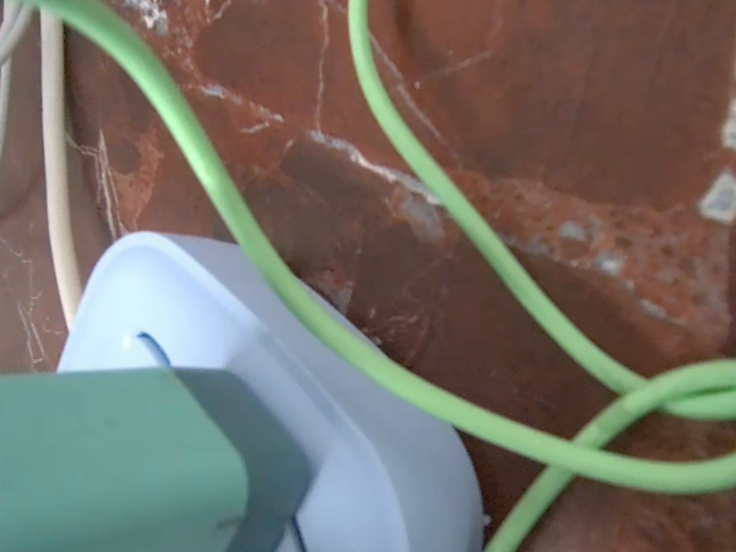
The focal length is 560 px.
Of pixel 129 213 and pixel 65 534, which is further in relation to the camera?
pixel 129 213

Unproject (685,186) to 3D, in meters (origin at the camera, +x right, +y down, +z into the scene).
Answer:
(0.048, -0.012, 0.086)

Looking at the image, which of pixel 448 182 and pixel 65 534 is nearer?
pixel 65 534

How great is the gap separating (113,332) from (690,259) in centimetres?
10.6

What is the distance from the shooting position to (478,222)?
0.103 meters

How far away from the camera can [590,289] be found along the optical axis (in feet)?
0.302

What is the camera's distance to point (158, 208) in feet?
0.526

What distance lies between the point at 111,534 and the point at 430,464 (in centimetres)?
4.6

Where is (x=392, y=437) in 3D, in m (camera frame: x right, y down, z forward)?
(0.004, 0.023, 0.082)

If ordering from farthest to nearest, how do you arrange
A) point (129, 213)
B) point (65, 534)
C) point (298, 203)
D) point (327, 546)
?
point (129, 213) > point (298, 203) > point (327, 546) > point (65, 534)

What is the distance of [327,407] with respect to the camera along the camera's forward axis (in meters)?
0.082

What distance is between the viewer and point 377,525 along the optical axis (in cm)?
7.5

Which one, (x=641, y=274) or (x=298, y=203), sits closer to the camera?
(x=641, y=274)

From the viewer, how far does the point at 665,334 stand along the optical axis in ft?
0.279

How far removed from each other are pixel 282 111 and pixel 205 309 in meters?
0.054

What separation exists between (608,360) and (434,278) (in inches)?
1.39

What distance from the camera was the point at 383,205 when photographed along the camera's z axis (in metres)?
0.117

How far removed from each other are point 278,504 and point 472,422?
30 mm

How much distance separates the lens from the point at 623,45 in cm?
9.3

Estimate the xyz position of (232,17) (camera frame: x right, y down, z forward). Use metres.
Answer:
(-0.033, -0.057, 0.147)

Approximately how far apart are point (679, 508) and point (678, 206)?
4.3cm

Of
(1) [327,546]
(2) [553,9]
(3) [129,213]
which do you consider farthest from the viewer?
(3) [129,213]

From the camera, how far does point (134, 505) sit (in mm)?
58
